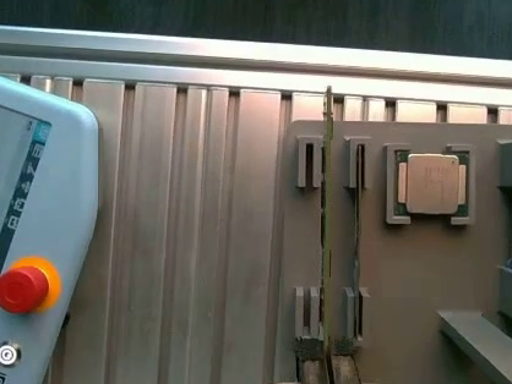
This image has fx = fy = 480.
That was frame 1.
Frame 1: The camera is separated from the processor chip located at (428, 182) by 33.6 cm.
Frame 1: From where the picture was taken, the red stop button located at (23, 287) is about 32.0 cm away.
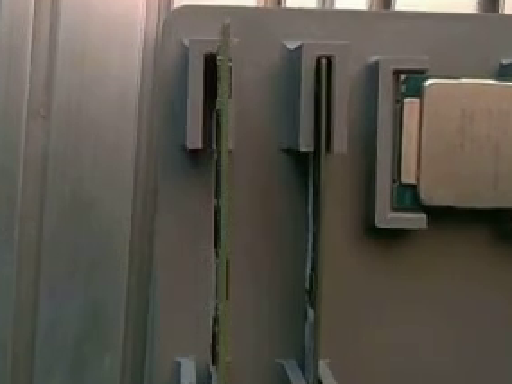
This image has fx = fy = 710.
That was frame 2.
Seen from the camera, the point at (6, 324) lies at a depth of 25.1 cm.
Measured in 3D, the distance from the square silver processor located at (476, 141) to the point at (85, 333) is 15.1 cm.
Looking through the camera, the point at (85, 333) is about 25.4 cm away.
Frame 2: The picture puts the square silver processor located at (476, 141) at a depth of 24.2 cm.
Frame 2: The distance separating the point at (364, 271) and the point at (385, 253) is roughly 1.0 cm.
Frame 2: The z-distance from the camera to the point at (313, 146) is 22.9 cm.
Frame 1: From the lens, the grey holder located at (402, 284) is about 35.3 cm away.
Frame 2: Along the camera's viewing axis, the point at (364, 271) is 25.5 cm out.
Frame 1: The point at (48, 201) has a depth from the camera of 33.6 cm.
